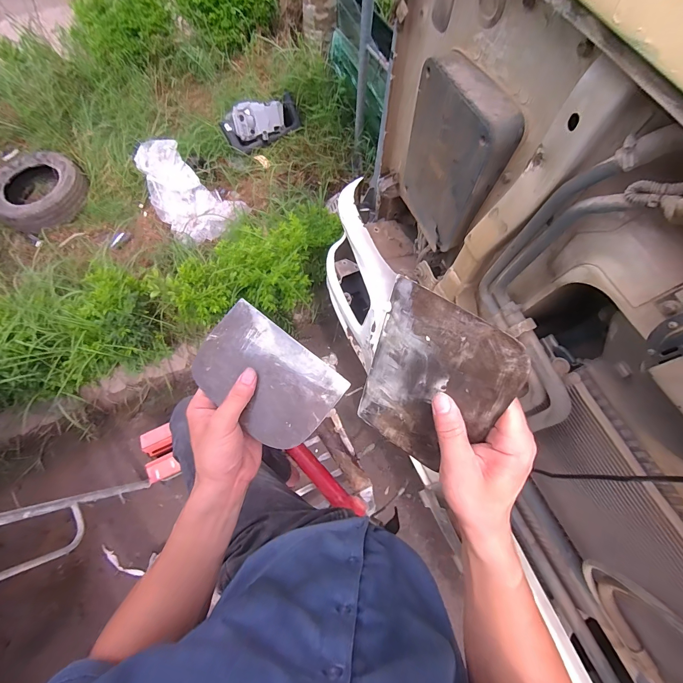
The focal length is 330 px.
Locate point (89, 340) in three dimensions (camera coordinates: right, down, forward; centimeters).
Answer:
(-136.0, -0.7, 177.3)

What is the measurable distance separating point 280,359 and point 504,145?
19.35 inches

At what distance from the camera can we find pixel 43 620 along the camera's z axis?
5.802 feet

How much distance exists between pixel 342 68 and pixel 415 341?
8.720 ft

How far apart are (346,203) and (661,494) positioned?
1.087 metres

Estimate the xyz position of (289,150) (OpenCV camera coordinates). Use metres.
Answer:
(-0.408, -1.495, 2.568)

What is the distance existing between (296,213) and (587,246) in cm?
187.1

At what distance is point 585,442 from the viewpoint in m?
0.618

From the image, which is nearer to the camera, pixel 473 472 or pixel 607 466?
pixel 473 472

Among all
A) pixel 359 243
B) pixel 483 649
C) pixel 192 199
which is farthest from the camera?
pixel 192 199

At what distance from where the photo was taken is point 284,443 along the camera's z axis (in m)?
0.336

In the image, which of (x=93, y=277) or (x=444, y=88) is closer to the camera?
(x=444, y=88)

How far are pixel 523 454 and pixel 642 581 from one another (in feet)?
2.246

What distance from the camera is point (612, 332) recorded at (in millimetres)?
511

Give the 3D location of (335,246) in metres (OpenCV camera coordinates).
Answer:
(-0.024, -0.406, 1.407)

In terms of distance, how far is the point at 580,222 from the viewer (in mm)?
474

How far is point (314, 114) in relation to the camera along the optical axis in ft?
7.871

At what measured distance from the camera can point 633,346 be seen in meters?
0.487

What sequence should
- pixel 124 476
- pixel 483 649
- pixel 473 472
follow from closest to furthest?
pixel 473 472, pixel 483 649, pixel 124 476

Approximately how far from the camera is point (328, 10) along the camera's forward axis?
6.906ft

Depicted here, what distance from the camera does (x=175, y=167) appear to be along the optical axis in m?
2.344

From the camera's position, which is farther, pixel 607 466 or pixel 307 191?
pixel 307 191

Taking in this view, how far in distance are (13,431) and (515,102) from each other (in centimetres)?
275.0
